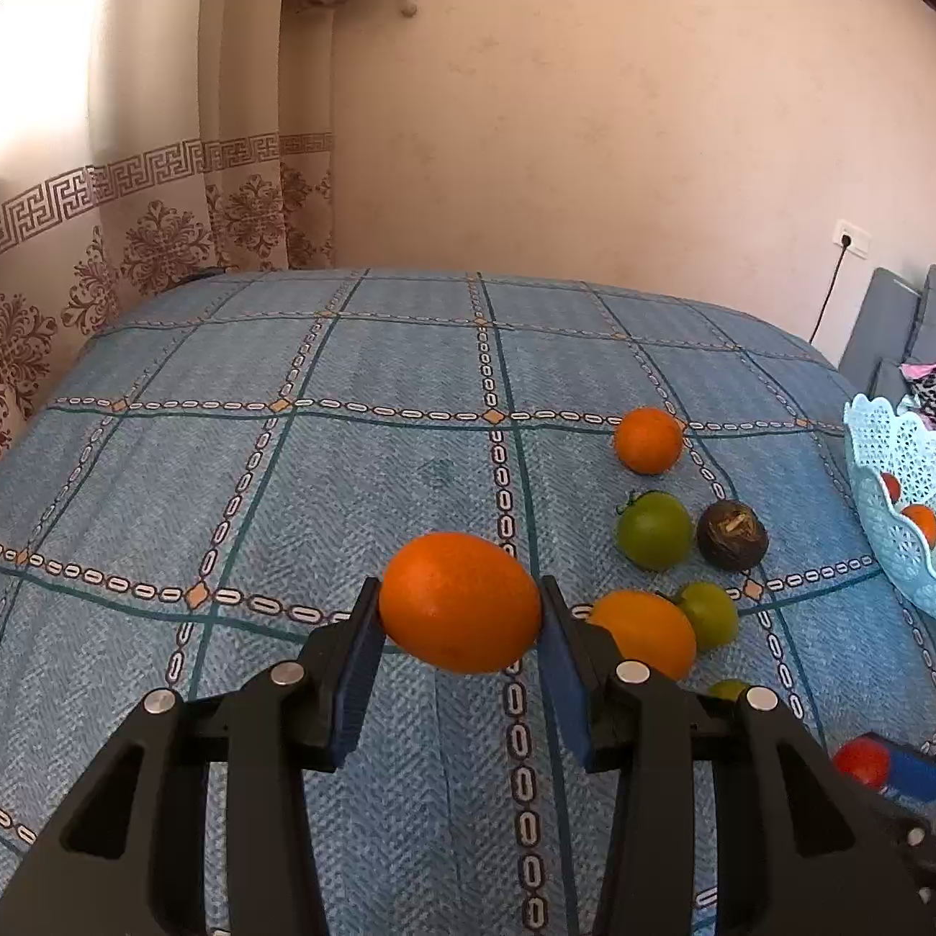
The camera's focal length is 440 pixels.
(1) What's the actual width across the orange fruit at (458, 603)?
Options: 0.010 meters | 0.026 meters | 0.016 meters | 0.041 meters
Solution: 0.041 meters
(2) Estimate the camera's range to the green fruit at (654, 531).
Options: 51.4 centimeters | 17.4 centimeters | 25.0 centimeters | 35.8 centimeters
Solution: 17.4 centimeters
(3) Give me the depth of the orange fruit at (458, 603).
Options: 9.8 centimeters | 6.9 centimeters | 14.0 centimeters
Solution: 9.8 centimeters
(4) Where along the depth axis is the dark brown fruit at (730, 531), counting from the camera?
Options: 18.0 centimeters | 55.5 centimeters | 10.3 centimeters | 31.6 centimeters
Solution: 18.0 centimeters
